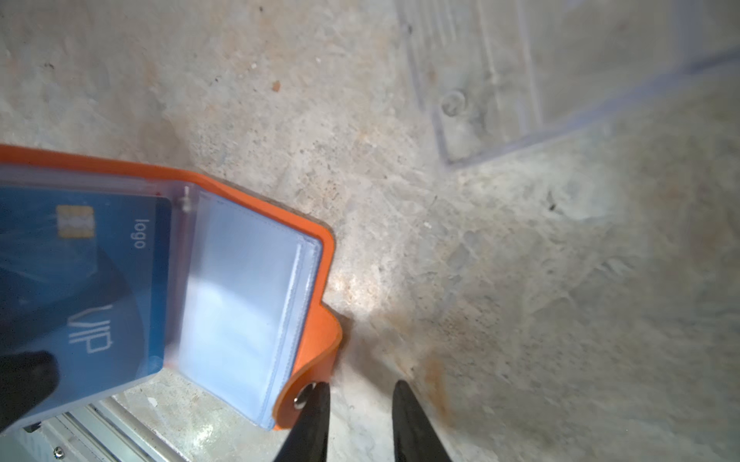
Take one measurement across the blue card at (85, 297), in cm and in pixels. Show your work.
True size ≈ 8.3 cm
Opposite edges: (85, 191), (85, 397)
Size in pixels = 397 - 191 = 206 px
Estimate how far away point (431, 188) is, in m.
0.087
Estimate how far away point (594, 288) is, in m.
0.077
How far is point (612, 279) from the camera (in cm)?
7.5
